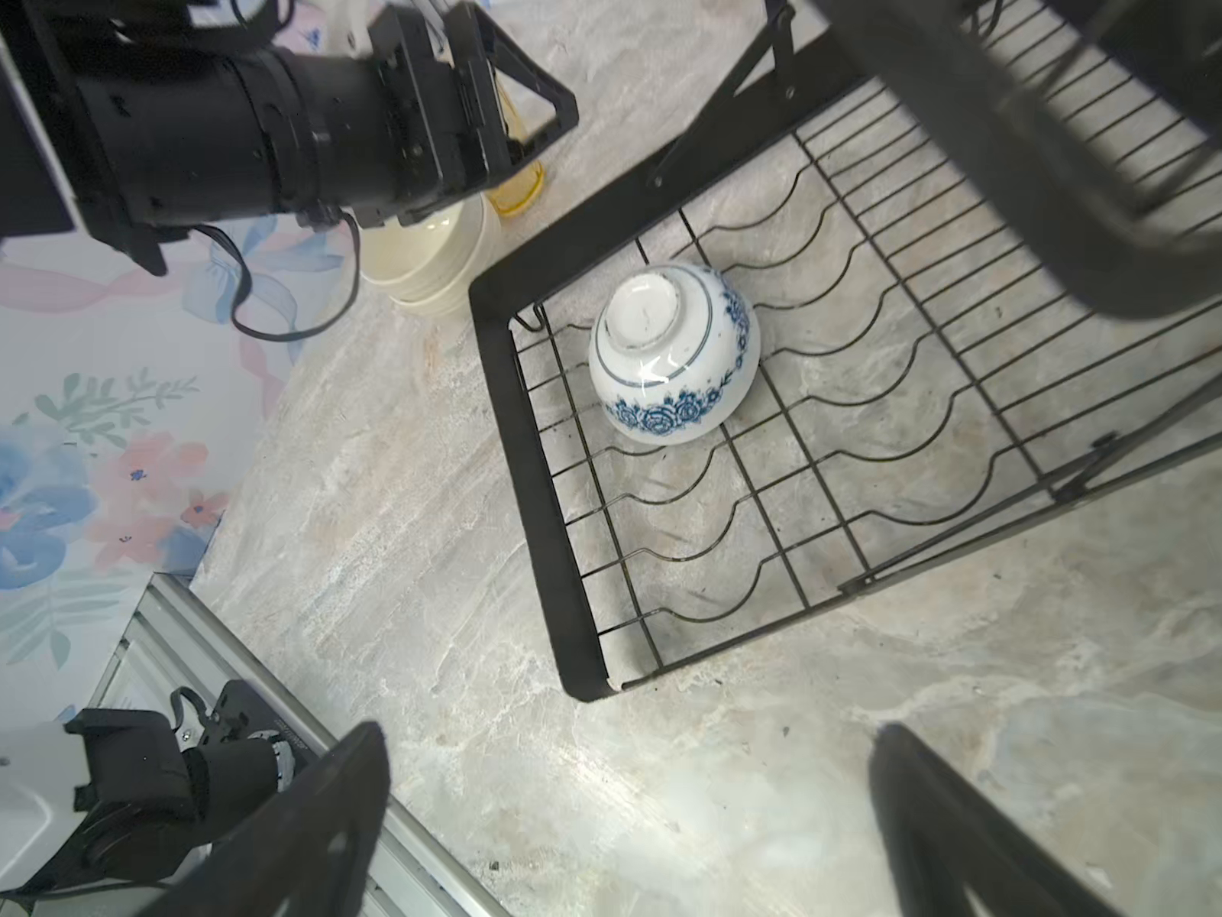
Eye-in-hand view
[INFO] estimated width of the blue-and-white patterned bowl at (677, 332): 0.10 m
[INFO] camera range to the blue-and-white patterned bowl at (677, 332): 0.29 m
